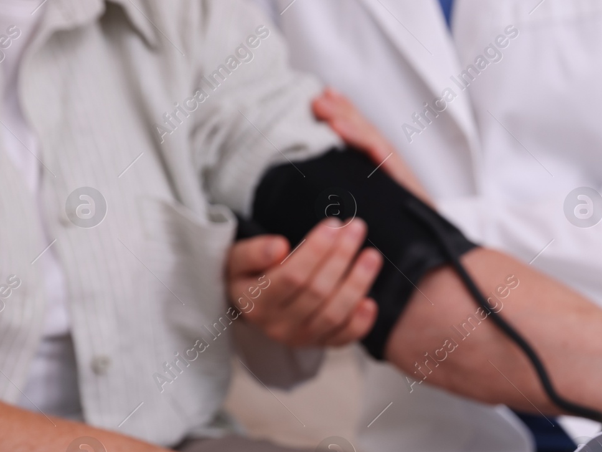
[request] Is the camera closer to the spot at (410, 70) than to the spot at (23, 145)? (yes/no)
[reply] No
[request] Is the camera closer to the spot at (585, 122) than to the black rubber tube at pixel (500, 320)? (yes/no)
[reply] No
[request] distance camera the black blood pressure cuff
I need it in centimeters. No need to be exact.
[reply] 88
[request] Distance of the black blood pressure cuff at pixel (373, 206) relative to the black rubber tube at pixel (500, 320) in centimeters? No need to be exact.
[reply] 13
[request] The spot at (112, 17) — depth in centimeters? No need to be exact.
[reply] 90
